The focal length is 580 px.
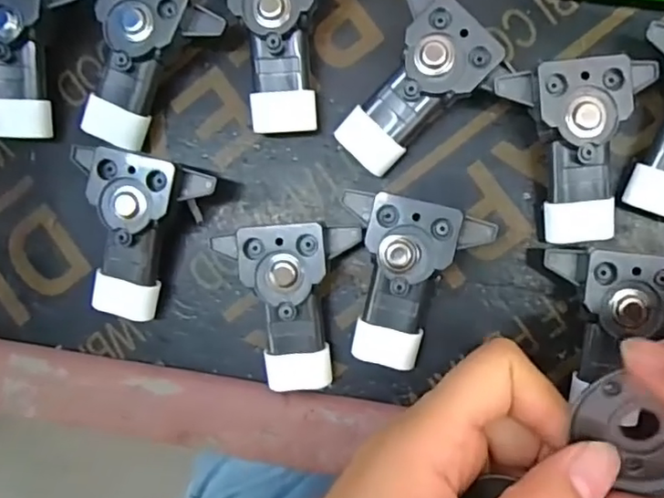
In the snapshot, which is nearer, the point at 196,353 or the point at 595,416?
the point at 595,416

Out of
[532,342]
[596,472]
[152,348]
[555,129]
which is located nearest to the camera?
[596,472]

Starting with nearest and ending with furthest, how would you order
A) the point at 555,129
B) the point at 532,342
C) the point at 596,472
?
1. the point at 596,472
2. the point at 555,129
3. the point at 532,342

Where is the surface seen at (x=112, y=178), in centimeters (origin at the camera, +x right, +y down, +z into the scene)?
(-8.3, -2.7, 22.6)

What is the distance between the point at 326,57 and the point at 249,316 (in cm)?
11.2

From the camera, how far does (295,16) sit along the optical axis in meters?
0.216

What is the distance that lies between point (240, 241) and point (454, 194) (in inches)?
3.41

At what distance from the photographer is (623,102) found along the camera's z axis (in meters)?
0.197

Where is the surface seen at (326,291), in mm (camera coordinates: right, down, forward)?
(-2, 17, 241)

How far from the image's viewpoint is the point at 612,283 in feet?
0.652

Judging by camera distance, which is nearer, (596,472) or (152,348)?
(596,472)

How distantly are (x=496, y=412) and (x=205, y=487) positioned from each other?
34.4 centimetres

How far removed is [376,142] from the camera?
223 millimetres

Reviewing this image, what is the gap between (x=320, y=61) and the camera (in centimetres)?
23.9

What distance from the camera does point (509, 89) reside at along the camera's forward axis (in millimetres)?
209

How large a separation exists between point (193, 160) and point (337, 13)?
8.5cm

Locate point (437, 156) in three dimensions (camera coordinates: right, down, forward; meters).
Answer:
(0.043, -0.038, 0.232)

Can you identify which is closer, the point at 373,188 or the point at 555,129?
the point at 555,129

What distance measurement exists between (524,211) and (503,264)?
23mm

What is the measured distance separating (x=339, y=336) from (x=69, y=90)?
15.7 cm

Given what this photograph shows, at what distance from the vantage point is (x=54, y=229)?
257 mm

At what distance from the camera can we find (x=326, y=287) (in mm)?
240

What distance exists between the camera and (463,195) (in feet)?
0.758
